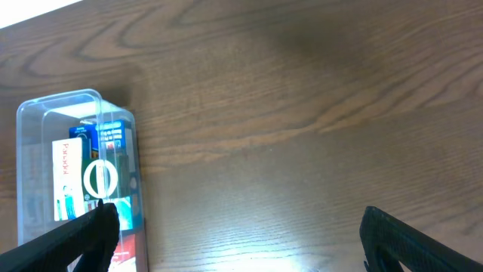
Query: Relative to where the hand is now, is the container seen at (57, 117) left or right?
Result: left
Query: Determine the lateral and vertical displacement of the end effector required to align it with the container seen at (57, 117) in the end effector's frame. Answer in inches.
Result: left 11.4 / down 2.5
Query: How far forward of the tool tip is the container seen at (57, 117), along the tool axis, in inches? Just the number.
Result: 11.3
